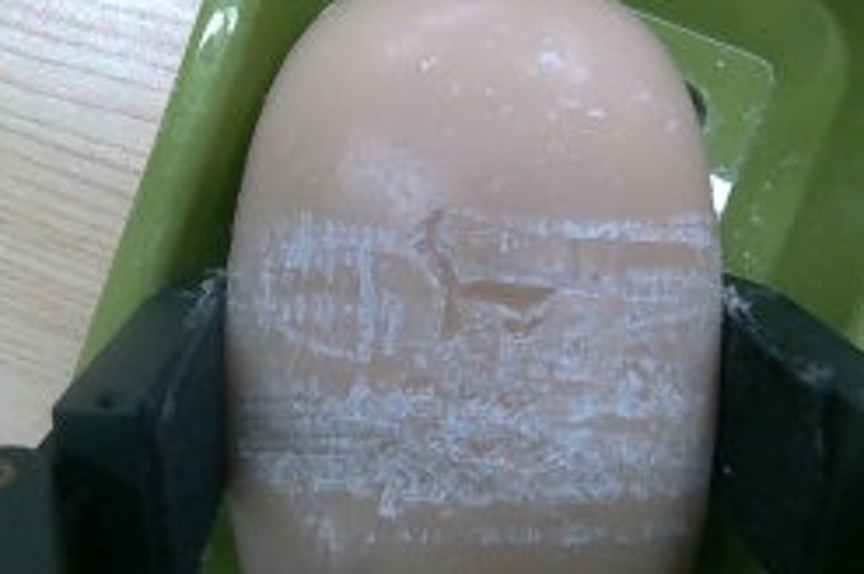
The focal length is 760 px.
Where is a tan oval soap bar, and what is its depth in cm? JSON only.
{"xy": [473, 313], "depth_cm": 7.2}
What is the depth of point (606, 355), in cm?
7.4
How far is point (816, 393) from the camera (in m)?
0.070
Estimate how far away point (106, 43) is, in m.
0.122
